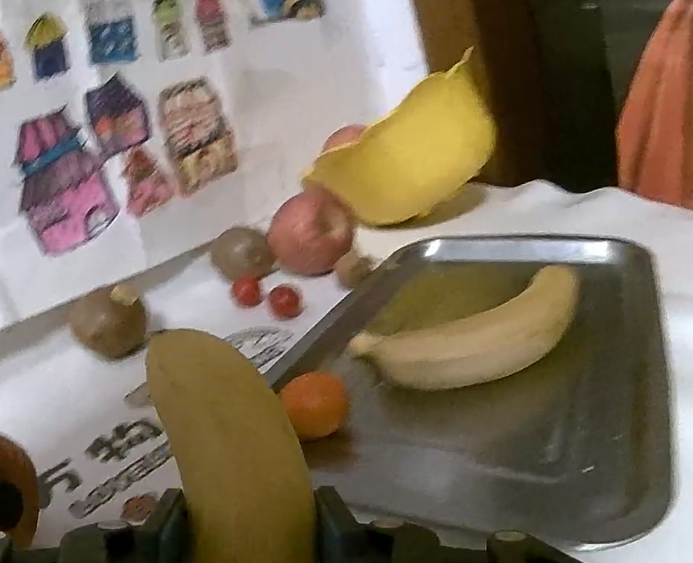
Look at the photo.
| farther from viewpoint the point at (192, 452) vs the point at (410, 410) | The point at (410, 410) |
| depth separation the point at (404, 357) to the point at (618, 16) | 432 mm |
| far object the point at (312, 427) vs the point at (432, 104) | The point at (432, 104) |
| the point at (618, 16)–the point at (139, 101) distance | 695 mm |
| lens-to-point at (139, 101) distance | 451 mm |
| the point at (410, 410) to the point at (432, 104) dist | 302 mm |
